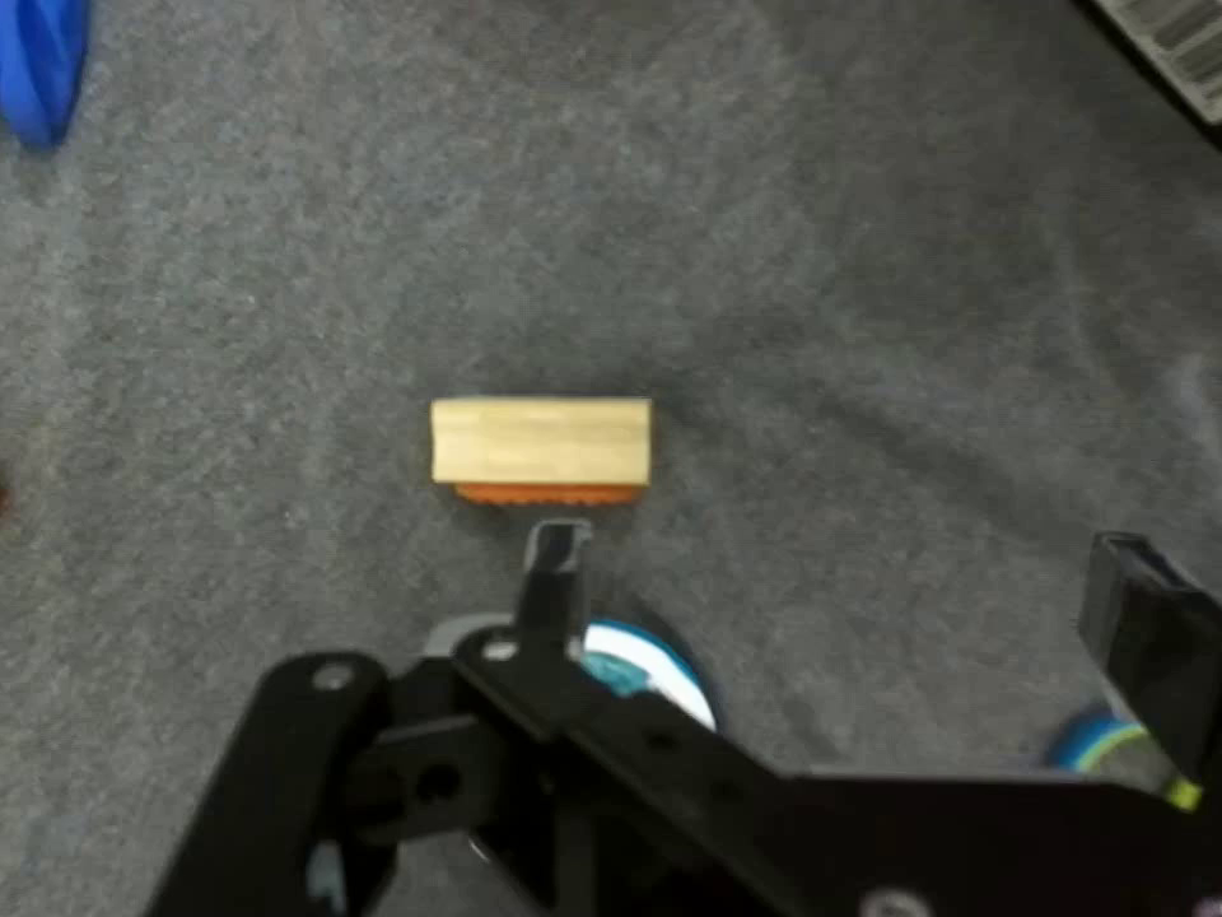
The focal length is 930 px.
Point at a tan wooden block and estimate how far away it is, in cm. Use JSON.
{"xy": [511, 441], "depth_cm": 23.1}
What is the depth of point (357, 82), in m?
0.26
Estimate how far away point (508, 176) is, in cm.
25.9
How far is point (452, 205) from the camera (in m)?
0.26
